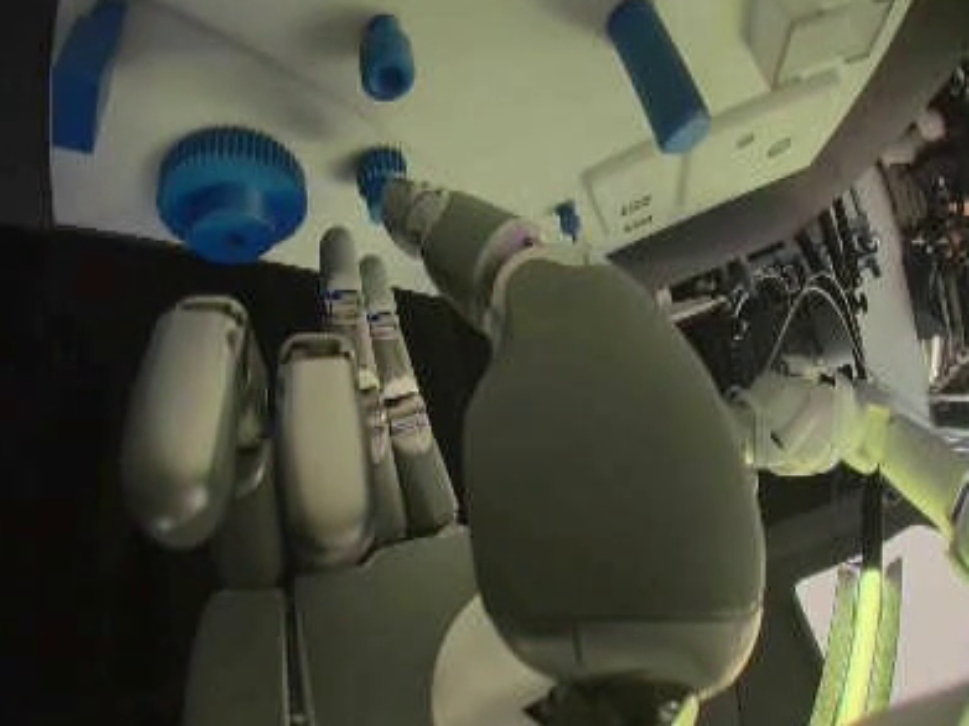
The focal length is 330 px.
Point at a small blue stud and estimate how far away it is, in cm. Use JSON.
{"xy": [385, 53], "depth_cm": 6.4}
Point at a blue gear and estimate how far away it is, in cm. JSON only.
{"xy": [234, 192], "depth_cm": 9.7}
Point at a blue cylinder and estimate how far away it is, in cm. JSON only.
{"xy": [657, 70], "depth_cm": 7.2}
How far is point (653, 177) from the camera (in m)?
0.182
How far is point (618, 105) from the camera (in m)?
0.121
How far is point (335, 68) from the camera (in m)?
0.076
